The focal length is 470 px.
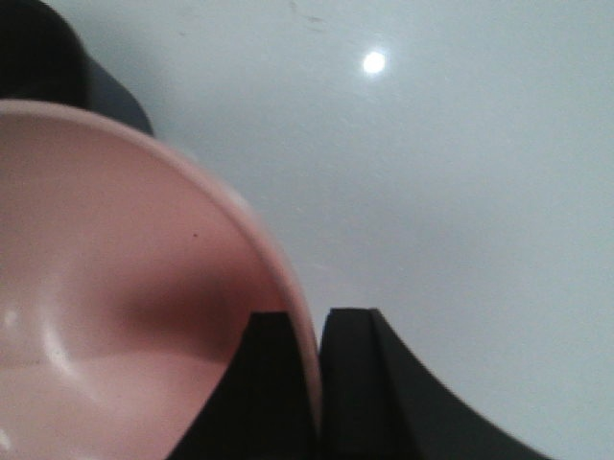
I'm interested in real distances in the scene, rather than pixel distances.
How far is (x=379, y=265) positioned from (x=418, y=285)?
2.3cm

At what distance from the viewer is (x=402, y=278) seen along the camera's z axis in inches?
10.22

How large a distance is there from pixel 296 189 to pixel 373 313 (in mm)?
184

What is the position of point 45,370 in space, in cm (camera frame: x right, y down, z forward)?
(-8.5, 5.0, 15.7)

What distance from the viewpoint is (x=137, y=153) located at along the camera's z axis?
0.134 m

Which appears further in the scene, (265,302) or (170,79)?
(170,79)

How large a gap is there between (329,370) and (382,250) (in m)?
0.182

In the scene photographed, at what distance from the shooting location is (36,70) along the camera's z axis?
12.59 inches

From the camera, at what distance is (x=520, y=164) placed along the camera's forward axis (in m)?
0.275

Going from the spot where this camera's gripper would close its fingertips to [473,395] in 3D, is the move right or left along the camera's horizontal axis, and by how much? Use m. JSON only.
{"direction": "right", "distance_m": 0.085}

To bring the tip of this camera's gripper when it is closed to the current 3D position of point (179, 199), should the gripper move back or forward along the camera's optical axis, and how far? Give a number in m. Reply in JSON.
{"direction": "forward", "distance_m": 0.025}

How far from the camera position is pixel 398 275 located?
0.260 meters

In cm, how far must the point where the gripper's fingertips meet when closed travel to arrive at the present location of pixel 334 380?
3.2

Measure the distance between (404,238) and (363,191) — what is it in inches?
1.47

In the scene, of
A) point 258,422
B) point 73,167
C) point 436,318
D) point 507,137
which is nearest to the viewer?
point 258,422

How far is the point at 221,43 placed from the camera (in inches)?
12.91

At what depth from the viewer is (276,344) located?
0.317 feet

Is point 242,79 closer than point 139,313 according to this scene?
No

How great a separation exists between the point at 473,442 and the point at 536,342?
21.1cm

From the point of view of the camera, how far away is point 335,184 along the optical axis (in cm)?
28.5

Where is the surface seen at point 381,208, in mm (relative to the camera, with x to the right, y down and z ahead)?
(45, -6, 274)

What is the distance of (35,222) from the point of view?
14.4 cm

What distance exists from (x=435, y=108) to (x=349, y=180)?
0.228ft

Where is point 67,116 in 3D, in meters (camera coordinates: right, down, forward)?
(-0.113, -0.049, 0.228)

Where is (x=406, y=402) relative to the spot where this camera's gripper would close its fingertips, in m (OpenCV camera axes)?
(0.014, -0.002, -0.039)

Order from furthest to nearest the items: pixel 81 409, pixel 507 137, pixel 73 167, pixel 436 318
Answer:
pixel 507 137 → pixel 436 318 → pixel 81 409 → pixel 73 167

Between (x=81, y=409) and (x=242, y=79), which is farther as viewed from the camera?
(x=242, y=79)
